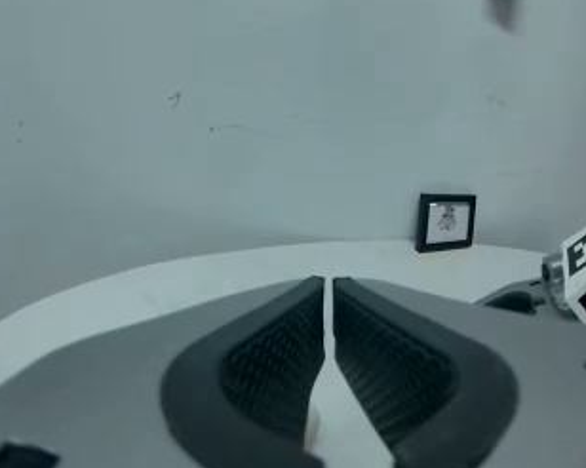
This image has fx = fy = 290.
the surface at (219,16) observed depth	30.4 cm
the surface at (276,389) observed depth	9.5 cm
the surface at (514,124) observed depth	49.2 cm
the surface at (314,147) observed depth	43.1 cm
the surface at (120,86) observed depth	32.9 cm
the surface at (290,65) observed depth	35.7 cm
